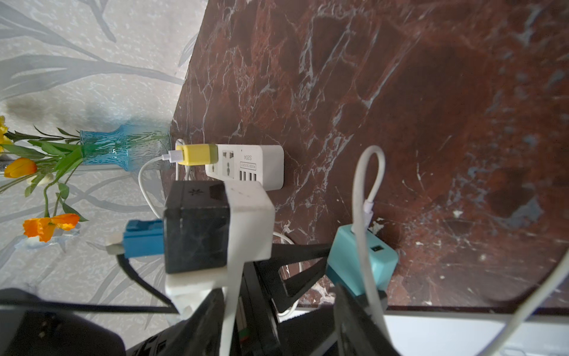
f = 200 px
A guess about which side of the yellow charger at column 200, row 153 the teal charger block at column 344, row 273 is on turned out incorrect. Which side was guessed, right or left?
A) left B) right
A

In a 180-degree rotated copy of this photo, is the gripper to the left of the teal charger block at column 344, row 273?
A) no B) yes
A

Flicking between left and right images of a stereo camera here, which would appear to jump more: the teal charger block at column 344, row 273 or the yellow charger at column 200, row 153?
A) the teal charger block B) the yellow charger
A

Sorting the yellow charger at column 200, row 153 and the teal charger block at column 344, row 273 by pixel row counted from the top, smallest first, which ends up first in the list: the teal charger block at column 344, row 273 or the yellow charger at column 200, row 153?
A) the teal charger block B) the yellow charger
B

